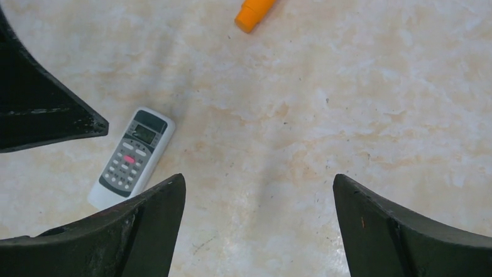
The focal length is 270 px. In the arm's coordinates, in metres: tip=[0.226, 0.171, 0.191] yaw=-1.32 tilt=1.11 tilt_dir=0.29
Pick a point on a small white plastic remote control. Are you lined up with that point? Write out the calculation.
Small white plastic remote control: at (122, 179)
Going straight down, the gripper lands at: (273, 195)
Offset right in the picture ≈ -0.178 m
Offset up in the picture ≈ 0.017 m
Picture right, in the arm's axes = (cos(yaw), sin(yaw)) = (cos(-1.32), sin(-1.32)) = (0.248, -0.969)
Picture up, in the arm's axes = (-sin(yaw), cos(yaw)) = (0.969, 0.248)
Move = offset right · picture right + offset up · picture up = -0.178 · (0.248, -0.969) + 0.017 · (0.969, 0.248) = (-0.028, 0.177) m
Target = tip + move = (0.226, 0.171) + (-0.028, 0.177) = (0.198, 0.348) m
Distance to move = √((-0.028)² + 0.177²) = 0.179 m
Lined up (within 0.02 m)? 0.179 ≥ 0.02, so no
